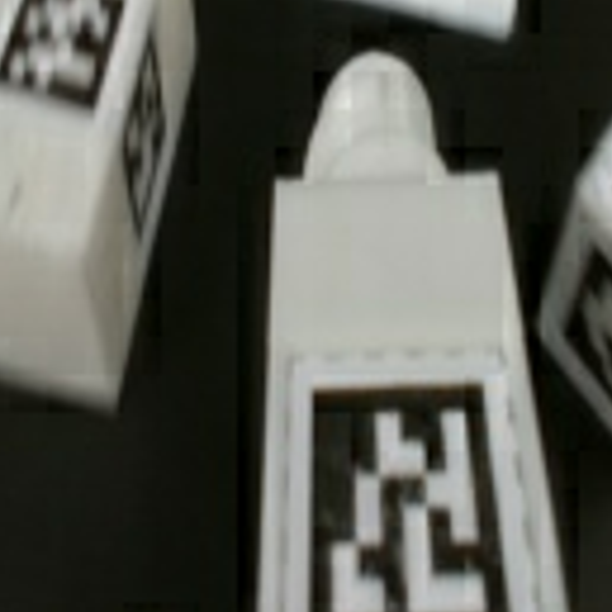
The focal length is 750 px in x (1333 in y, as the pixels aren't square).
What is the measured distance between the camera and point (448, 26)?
19.5 centimetres

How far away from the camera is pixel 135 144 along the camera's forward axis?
15.4 centimetres

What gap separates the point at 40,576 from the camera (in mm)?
147

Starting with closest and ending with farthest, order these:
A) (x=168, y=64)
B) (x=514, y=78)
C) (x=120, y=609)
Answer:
(x=120, y=609) → (x=168, y=64) → (x=514, y=78)

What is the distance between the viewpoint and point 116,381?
6.12 inches

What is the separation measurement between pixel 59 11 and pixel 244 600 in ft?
0.24

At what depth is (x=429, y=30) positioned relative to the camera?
0.638 feet

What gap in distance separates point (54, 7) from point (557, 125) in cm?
11.8

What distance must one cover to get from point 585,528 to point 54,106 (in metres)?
0.11

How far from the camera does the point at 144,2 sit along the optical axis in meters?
0.15

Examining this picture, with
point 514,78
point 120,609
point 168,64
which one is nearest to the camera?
point 120,609

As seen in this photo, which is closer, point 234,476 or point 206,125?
point 234,476

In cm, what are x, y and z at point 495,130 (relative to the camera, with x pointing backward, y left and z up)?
(-18.4, -4.7, 2.5)

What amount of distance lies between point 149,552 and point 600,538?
0.09m

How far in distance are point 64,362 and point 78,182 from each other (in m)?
0.02

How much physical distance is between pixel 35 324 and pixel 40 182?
1.7 cm

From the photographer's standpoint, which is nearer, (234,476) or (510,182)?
(234,476)

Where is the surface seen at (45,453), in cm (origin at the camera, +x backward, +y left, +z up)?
(-15.5, 5.2, -1.7)

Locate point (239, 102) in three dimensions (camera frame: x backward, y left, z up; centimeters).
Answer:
(-18.5, 1.6, 2.8)

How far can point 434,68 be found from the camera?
190mm

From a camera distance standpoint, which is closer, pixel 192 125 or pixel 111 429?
pixel 111 429

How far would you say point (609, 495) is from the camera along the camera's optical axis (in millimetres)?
153

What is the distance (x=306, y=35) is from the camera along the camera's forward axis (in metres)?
0.19
